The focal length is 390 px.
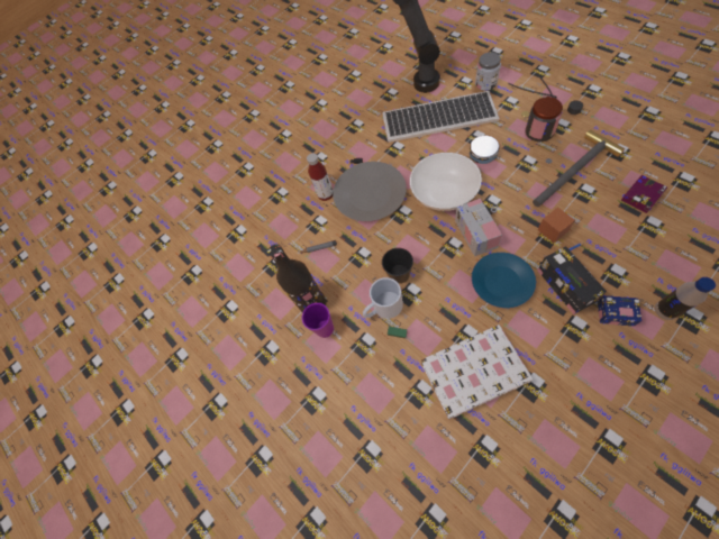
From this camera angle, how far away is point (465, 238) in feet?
3.561

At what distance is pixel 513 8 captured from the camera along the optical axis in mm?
1498

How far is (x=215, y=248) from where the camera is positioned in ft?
3.979

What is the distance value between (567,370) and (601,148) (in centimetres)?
65.7

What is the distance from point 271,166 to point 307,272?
0.576m

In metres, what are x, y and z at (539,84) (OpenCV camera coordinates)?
(0.597, -0.611, 1.306)

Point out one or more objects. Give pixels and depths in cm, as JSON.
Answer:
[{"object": "keyboard", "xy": [439, 116], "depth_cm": 129.2}, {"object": "mug", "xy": [384, 297], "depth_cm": 105.1}, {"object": "cup", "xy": [317, 319], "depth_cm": 102.9}, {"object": "jar", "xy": [544, 119], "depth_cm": 112.7}]

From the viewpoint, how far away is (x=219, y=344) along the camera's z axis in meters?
1.068

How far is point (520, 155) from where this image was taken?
1.191 metres

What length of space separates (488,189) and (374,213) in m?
0.340

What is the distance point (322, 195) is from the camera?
1206 mm

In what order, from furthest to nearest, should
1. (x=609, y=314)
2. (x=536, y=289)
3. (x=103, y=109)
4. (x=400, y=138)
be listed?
(x=103, y=109)
(x=400, y=138)
(x=536, y=289)
(x=609, y=314)

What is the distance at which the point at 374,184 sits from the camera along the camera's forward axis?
4.011 feet

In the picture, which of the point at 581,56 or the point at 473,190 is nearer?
the point at 473,190

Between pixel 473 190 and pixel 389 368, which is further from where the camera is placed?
pixel 473 190

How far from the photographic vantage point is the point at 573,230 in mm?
1056

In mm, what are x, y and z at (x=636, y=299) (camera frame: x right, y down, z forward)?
(641, 69, 913)

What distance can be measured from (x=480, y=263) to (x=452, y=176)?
1.000ft
